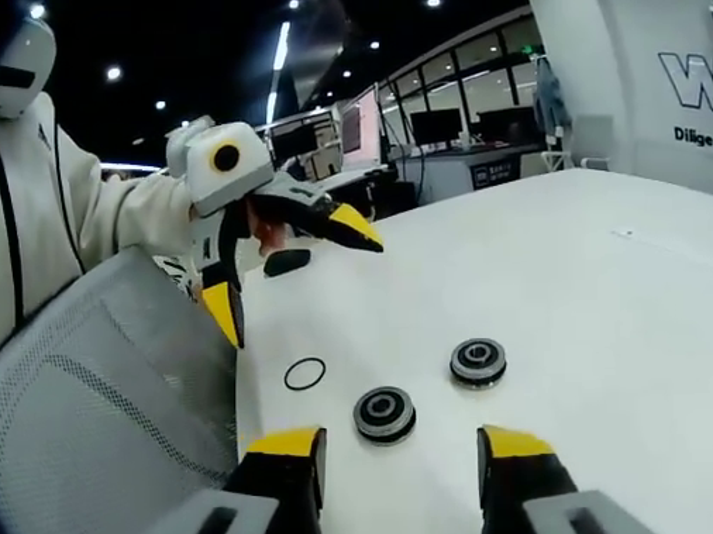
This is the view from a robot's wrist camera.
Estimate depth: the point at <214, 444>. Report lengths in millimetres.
225
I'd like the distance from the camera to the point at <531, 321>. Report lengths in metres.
0.237
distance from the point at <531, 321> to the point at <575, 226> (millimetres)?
283
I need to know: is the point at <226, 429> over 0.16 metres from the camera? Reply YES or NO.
YES
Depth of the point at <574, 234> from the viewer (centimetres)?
37.0
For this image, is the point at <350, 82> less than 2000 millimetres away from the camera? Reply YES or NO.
NO
